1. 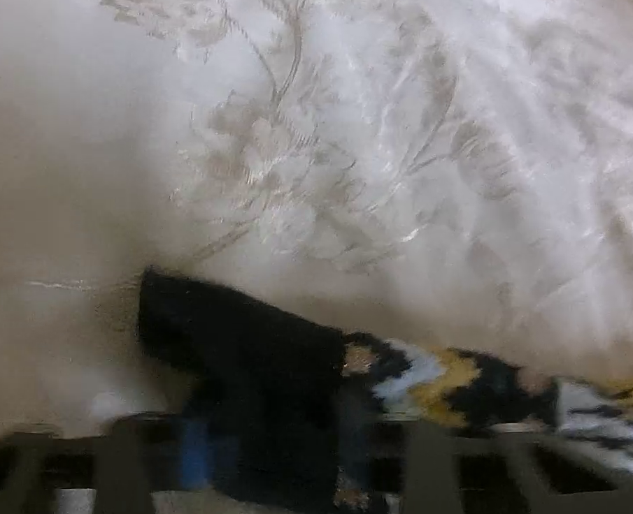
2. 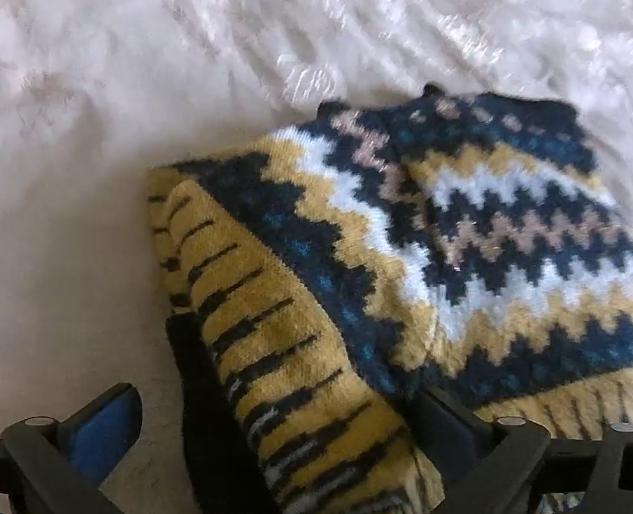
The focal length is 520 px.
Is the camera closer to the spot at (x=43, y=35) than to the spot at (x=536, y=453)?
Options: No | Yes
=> No
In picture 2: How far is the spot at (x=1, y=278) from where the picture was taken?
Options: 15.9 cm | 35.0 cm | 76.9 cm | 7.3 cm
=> 15.9 cm
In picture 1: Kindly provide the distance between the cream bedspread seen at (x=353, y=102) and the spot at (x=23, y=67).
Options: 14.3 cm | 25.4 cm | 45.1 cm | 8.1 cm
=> 14.3 cm
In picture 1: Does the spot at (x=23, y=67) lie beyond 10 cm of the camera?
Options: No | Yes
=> Yes
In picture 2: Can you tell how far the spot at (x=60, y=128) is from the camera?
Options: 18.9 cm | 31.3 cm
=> 18.9 cm
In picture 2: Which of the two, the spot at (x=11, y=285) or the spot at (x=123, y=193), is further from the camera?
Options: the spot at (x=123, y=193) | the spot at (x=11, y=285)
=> the spot at (x=123, y=193)
